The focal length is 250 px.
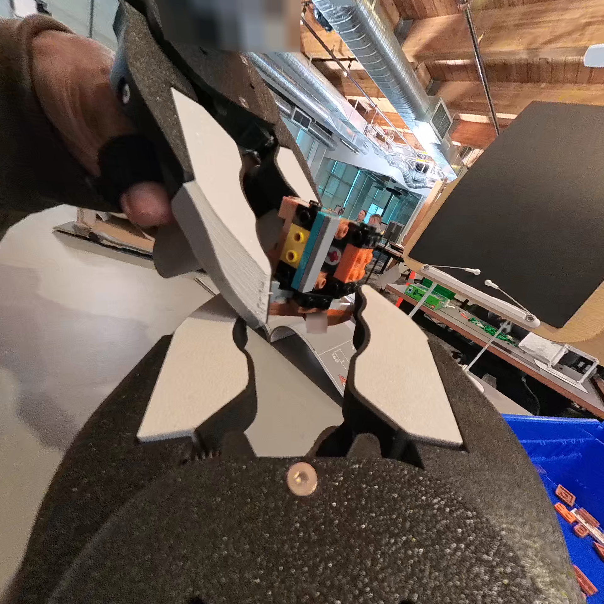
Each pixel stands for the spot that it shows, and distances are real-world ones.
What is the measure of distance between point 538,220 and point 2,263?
2.574 feet

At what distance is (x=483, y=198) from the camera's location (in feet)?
1.68

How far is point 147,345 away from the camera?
0.856ft

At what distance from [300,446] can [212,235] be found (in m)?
0.21

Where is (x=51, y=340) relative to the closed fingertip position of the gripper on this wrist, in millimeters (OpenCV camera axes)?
(-220, 42, 79)

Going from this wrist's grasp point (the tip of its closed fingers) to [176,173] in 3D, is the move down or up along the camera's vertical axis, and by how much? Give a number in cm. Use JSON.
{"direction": "up", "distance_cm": 3.5}

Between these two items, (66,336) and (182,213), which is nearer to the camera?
(182,213)

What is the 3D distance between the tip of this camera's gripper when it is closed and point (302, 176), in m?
0.07

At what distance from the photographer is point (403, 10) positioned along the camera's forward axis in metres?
3.10

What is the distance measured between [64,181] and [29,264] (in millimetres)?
243

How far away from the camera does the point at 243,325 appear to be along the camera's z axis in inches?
4.15

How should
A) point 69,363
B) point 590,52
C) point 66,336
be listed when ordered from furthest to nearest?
point 590,52, point 66,336, point 69,363

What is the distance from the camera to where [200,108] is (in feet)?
0.33

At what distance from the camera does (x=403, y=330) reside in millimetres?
96

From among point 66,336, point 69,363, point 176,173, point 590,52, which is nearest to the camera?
point 176,173

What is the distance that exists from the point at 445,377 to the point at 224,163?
0.11 metres

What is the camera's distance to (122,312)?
290 millimetres

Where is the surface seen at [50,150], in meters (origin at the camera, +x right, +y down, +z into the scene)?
(-0.134, -0.081, 0.135)

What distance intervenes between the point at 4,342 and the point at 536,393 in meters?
1.99

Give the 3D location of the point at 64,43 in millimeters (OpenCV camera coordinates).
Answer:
(-110, -119, 117)

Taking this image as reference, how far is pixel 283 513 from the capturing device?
0.04 metres

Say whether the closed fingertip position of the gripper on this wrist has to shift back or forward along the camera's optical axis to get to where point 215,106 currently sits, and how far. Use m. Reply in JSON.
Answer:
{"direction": "back", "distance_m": 0.034}

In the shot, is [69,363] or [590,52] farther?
[590,52]

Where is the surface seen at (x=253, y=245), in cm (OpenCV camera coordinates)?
(-1.8, -2.1, 9.6)

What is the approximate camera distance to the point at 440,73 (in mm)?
3804

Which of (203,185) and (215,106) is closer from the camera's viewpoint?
(203,185)

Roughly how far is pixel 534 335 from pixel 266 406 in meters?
1.88
